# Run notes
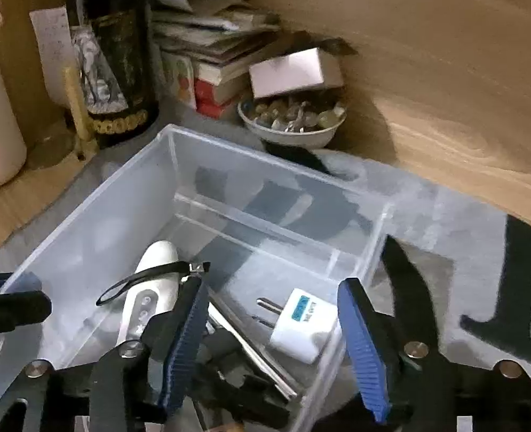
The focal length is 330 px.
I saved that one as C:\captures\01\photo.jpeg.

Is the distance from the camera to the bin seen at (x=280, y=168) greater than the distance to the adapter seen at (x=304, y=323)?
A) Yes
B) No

A

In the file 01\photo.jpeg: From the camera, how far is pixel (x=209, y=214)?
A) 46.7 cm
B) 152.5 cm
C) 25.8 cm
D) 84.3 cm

C

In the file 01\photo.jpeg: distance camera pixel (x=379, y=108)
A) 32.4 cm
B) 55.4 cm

A

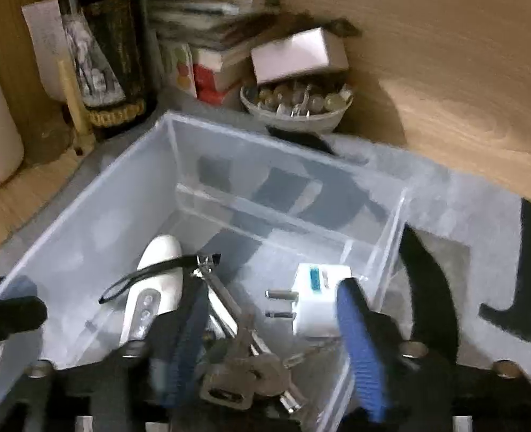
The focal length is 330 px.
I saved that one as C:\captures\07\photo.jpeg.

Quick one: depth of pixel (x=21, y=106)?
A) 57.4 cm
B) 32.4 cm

B

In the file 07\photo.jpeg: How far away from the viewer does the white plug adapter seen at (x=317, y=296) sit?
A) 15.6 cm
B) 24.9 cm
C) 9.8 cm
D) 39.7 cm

A

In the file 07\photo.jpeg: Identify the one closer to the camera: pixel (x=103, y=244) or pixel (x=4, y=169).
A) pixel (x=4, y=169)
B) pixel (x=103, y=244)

B

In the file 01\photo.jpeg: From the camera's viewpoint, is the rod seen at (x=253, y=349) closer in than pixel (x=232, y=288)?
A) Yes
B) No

A

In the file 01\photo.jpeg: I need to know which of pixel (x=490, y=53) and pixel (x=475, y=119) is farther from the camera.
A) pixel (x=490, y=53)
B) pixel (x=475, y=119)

B

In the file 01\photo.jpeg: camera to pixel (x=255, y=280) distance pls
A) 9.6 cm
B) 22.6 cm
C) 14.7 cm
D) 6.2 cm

B

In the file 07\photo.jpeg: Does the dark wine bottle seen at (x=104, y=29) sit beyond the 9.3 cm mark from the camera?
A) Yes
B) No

A

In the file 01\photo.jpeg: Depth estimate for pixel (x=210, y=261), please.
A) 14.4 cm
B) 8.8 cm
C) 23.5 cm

C

